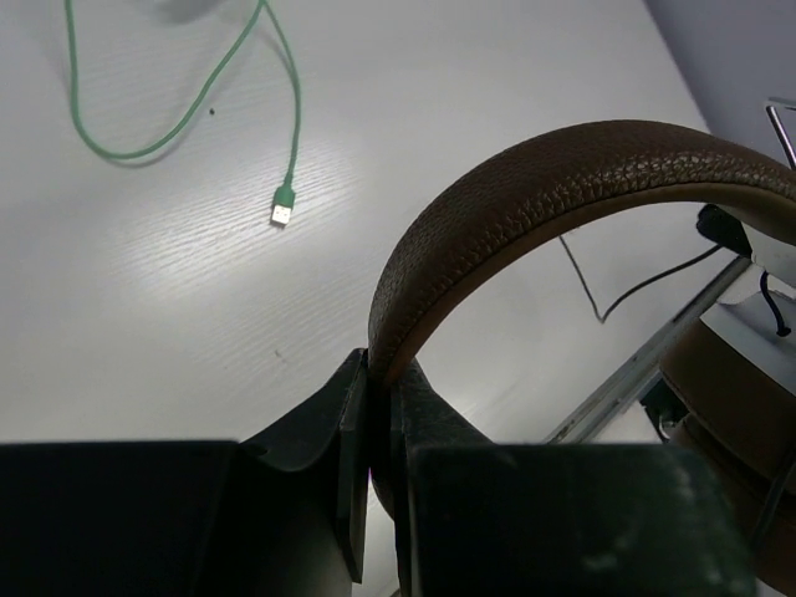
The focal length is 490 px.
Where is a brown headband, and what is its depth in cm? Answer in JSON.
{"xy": [560, 187], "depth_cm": 9.7}
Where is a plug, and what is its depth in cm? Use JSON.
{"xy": [282, 209], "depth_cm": 36.9}
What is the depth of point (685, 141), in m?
0.101
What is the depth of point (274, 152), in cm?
37.8
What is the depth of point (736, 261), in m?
0.643
